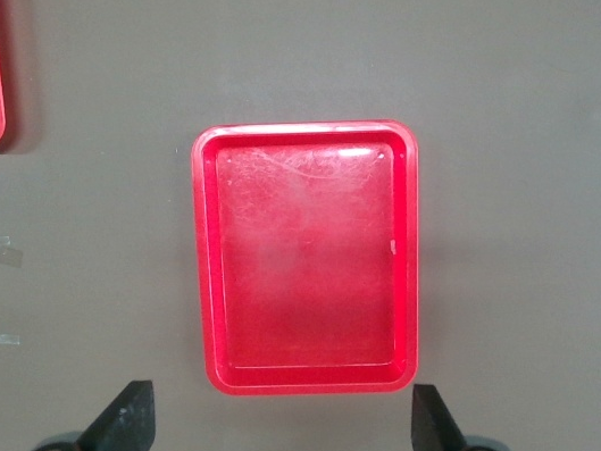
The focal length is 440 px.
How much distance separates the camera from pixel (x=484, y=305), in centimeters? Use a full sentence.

The camera sees pixel (x=484, y=305) at a depth of 55.3 cm.

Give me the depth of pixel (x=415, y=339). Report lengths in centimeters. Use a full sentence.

Pixel (x=415, y=339) sits 54.4 cm from the camera.

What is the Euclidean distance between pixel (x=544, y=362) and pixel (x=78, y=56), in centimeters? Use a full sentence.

Going straight from pixel (x=544, y=362) to pixel (x=78, y=56) covers 70.4 cm.

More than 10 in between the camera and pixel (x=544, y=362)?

Yes

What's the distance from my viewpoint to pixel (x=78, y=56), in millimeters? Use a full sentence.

Pixel (x=78, y=56) sits 543 mm from the camera.

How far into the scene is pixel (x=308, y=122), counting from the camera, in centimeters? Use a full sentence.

The distance from the camera to pixel (x=308, y=122) is 53.8 cm.

